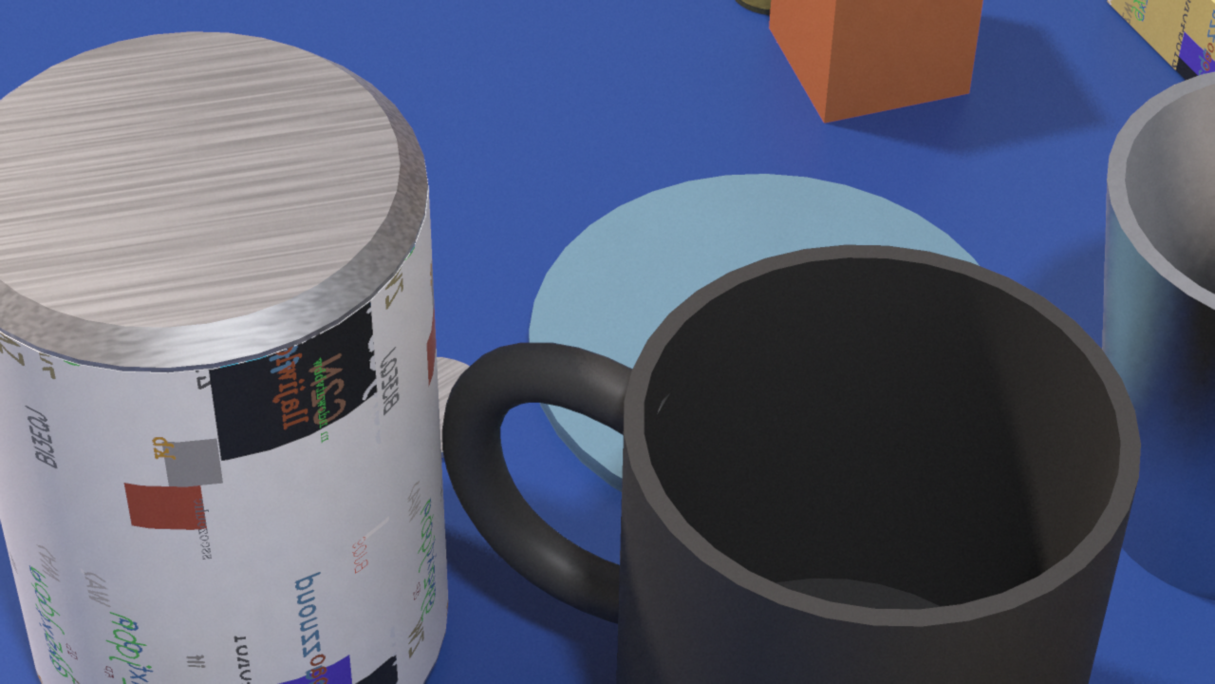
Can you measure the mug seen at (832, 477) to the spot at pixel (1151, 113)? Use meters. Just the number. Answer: 0.084
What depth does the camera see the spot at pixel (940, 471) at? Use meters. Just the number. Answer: 0.442
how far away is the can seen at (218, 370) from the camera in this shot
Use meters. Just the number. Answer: 0.365
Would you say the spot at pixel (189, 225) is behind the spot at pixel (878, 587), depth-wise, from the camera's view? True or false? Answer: false
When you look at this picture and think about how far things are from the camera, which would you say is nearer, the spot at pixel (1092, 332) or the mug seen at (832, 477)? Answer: mug seen at (832, 477)
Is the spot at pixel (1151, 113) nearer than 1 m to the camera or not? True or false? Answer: true
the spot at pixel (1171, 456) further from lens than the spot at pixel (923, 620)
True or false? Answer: true
